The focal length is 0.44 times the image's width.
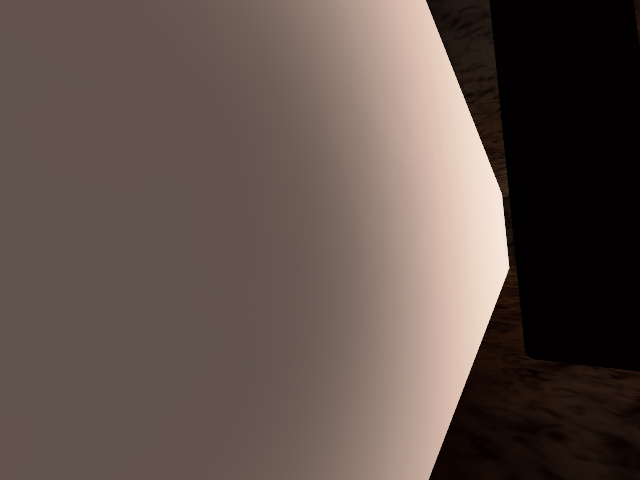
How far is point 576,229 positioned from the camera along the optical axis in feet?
0.256

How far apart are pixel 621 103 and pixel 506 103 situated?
2.5 centimetres

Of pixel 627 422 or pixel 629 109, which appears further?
pixel 627 422

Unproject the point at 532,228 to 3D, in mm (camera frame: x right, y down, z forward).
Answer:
(60, -3, 83)

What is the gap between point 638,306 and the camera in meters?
0.072

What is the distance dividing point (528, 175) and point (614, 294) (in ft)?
0.120

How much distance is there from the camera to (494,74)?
0.536m

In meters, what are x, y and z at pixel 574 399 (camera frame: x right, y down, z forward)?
(0.270, 0.169, 0.312)

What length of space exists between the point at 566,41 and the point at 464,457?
28.4 centimetres

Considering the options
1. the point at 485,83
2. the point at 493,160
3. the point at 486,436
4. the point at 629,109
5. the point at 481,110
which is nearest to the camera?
the point at 629,109

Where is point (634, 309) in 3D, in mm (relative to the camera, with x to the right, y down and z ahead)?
(77, 17, 72)

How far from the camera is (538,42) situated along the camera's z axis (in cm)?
8.3

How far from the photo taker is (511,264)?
2023mm

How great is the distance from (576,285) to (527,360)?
443 millimetres

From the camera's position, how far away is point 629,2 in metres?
0.073

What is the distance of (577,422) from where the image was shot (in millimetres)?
273

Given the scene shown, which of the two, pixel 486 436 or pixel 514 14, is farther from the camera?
pixel 486 436

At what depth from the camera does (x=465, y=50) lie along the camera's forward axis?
464 millimetres

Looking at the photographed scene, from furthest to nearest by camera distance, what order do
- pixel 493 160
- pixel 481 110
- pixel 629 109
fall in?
pixel 493 160, pixel 481 110, pixel 629 109

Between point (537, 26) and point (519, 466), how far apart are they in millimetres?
288

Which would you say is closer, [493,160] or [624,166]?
[624,166]

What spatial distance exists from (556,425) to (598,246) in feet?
0.974

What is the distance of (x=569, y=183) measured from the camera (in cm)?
7.9
